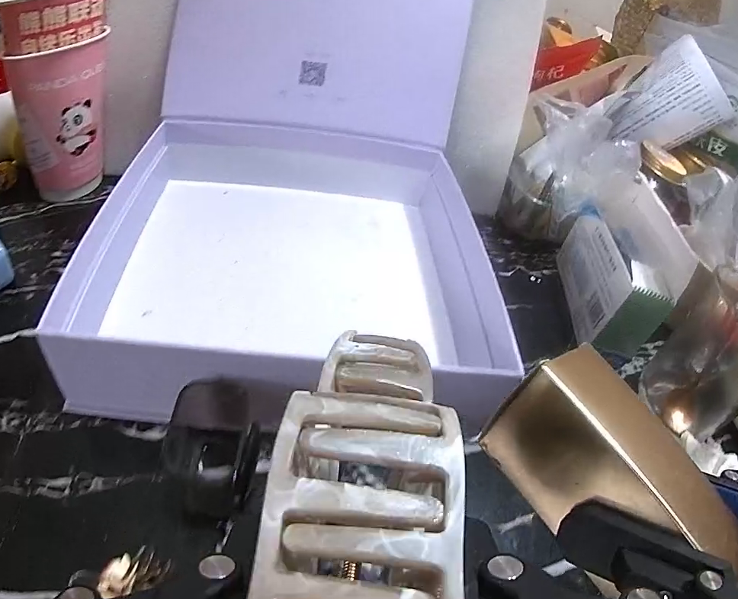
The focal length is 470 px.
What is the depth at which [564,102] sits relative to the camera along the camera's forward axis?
1.027 feet

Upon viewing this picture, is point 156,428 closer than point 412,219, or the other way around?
point 156,428

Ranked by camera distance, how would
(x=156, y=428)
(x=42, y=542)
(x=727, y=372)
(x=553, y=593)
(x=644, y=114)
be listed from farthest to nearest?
1. (x=644, y=114)
2. (x=727, y=372)
3. (x=156, y=428)
4. (x=42, y=542)
5. (x=553, y=593)

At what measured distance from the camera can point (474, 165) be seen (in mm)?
379

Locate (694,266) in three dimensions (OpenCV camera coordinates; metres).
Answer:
(0.209, -0.028, 0.249)

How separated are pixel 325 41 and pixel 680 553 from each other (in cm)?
36.7

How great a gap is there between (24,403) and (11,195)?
23.3 cm

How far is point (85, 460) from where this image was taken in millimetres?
187

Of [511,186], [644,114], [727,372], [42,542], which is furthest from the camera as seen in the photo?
[644,114]

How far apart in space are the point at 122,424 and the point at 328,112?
0.264 metres

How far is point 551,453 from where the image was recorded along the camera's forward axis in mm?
123

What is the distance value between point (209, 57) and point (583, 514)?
365 mm

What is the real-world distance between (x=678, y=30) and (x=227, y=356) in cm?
62.5

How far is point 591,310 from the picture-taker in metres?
0.317

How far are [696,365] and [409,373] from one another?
0.249 meters

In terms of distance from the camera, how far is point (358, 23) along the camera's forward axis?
0.316 metres

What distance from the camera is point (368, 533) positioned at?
6.8 cm

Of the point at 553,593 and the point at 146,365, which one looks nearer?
the point at 553,593

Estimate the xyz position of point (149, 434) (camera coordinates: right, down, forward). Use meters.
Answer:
(-0.109, 0.064, 0.206)

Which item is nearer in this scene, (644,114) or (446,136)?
(446,136)

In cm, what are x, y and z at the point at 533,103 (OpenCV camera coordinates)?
(14.2, -17.4, 36.5)

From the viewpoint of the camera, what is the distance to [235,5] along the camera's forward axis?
29.7cm

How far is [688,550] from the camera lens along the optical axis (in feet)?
0.291
